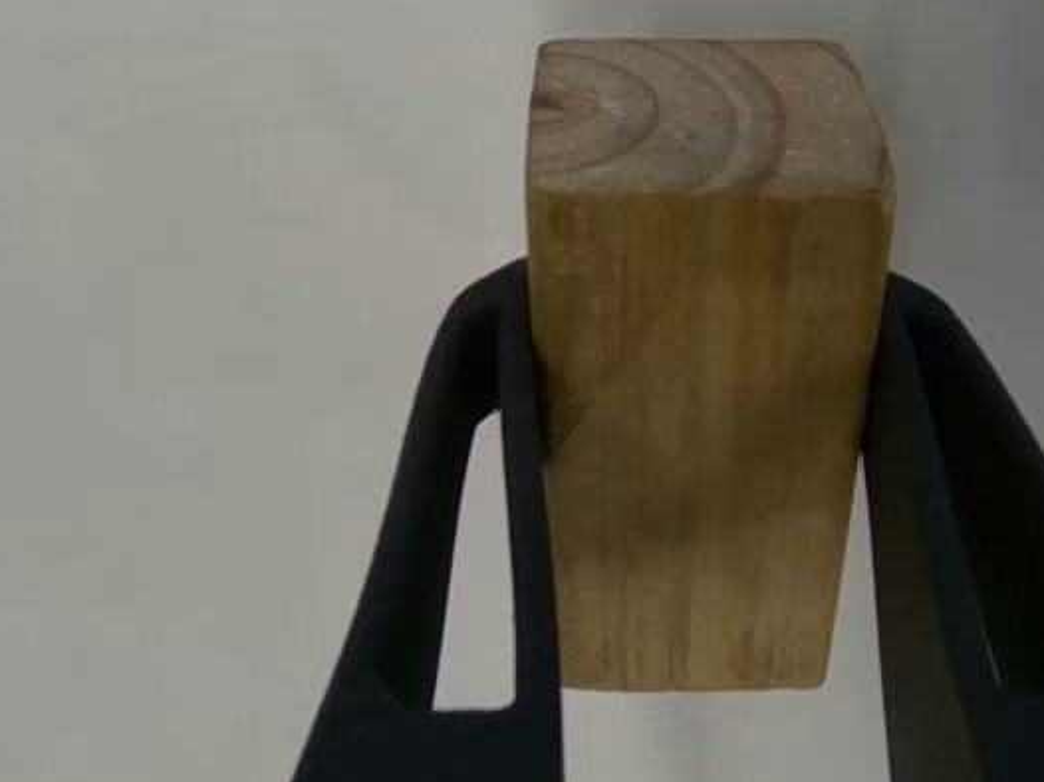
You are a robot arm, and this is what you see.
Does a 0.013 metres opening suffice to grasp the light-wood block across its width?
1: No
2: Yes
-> 1
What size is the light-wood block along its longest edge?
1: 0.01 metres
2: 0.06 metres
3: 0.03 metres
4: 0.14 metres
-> 2
